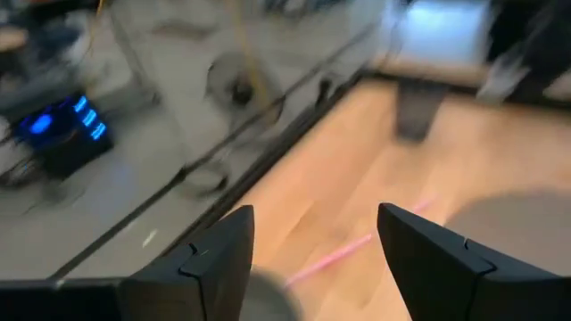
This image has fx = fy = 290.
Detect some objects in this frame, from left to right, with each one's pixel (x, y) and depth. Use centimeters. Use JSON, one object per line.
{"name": "gray fan", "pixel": [240, 86], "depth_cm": 192.0}
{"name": "gray round object", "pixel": [265, 300], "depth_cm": 36.3}
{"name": "pink stick", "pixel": [346, 251], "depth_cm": 39.7}
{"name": "gray round object", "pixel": [533, 228], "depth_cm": 38.1}

